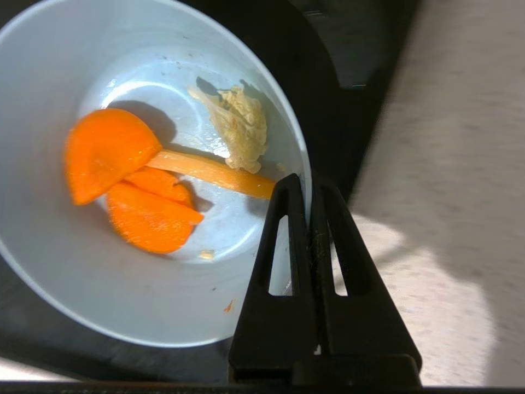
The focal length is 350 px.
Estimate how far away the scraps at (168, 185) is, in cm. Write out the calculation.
Actual size ≈ 2.6 cm
Opposite edges: (133, 173), (188, 192)
Size in pixels = √((188 - 133)² + (192 - 173)²) = 58 px
Depth = focal length · actual size / size in pixels = 350 · 2.6 / 58 = 15.7 cm
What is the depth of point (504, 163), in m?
0.157
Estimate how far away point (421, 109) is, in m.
0.152
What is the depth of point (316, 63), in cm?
14.7
